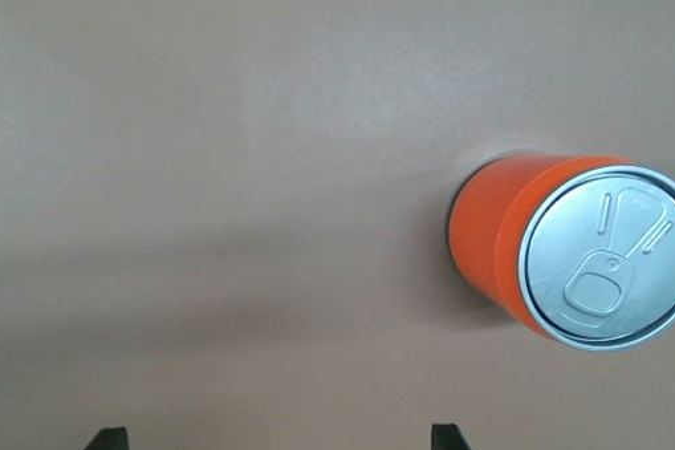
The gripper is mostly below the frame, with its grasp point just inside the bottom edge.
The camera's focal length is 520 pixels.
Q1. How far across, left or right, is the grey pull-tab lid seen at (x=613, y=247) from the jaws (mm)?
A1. right: 269

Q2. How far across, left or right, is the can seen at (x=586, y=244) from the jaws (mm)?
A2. right: 246

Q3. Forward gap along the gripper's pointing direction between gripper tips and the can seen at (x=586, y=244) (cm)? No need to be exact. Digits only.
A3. 28

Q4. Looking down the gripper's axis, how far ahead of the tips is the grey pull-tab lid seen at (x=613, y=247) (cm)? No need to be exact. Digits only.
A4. 28

